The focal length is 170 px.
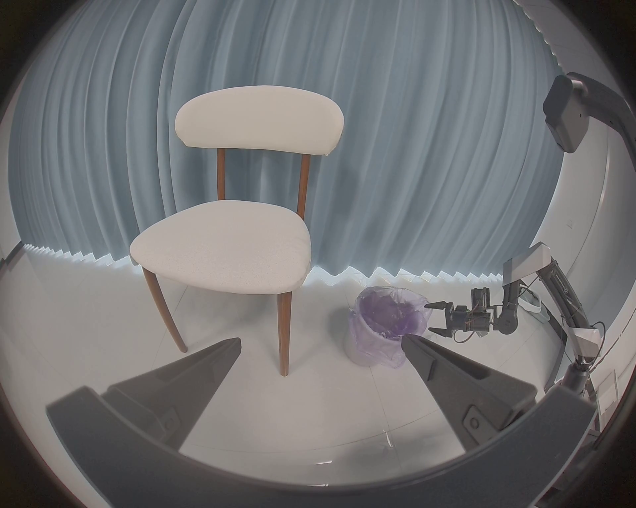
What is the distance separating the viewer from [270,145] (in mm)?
415

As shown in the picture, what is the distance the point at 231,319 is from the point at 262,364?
232 millimetres

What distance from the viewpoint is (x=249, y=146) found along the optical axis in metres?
0.41

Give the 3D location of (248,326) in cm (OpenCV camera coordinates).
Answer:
(-28.0, 28.8, 63.3)

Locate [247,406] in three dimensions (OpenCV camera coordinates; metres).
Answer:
(-0.219, 0.470, 0.400)

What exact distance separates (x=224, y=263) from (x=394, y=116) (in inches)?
31.26

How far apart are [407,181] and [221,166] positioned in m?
0.74

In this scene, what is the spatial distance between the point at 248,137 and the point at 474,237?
142.1 cm

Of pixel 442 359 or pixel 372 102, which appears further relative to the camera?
pixel 372 102

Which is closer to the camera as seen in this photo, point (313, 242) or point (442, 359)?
point (442, 359)

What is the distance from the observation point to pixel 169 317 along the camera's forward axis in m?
0.38

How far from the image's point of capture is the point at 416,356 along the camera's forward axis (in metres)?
0.08

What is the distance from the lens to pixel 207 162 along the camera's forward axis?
53.1 cm

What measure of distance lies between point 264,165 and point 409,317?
77.5cm

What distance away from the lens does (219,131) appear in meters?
0.36

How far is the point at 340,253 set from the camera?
2.893 ft

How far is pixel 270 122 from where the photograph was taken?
368 millimetres

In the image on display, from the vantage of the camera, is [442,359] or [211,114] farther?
[211,114]

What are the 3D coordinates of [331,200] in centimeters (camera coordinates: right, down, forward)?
(5.7, -24.2, 74.7)

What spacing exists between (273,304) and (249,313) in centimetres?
10.9

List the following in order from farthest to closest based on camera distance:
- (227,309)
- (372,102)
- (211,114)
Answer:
(227,309) → (372,102) → (211,114)

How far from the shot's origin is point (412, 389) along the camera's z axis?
0.49 metres

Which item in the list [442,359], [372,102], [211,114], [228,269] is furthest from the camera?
[372,102]
